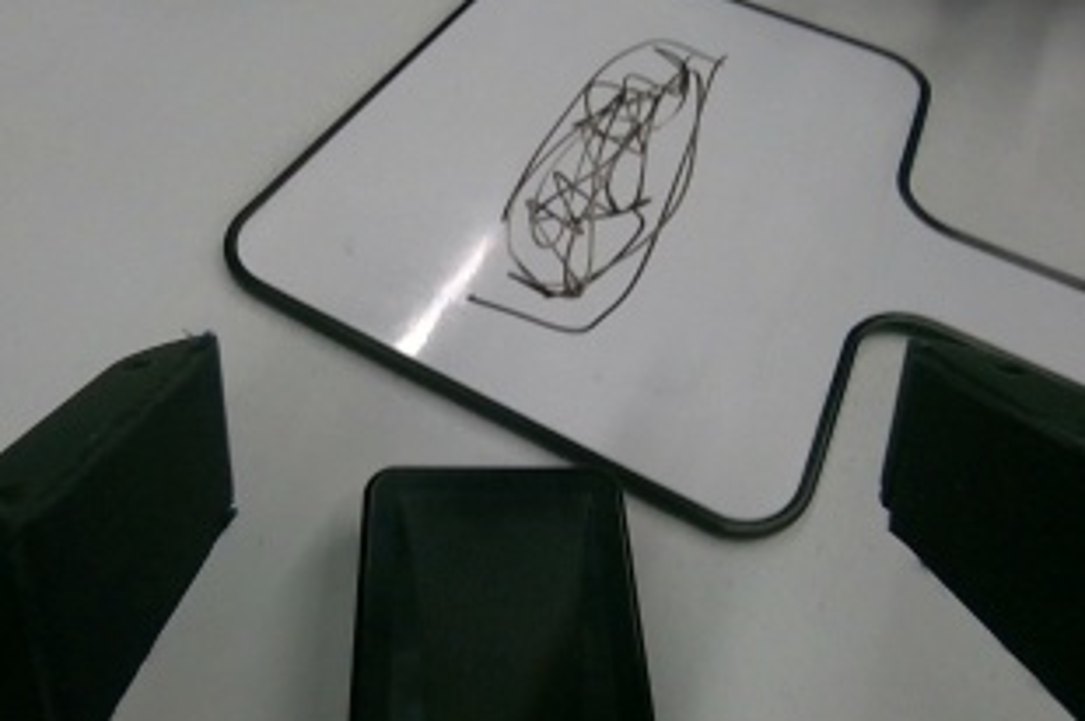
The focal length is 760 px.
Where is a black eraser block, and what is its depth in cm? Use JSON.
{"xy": [498, 603], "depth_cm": 13.0}
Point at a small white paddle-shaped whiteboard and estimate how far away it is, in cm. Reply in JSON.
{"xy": [414, 201], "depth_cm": 22.0}
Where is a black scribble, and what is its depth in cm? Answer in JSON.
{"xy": [607, 183], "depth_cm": 23.0}
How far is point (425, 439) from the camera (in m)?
0.180
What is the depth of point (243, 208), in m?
0.219
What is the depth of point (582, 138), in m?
0.241
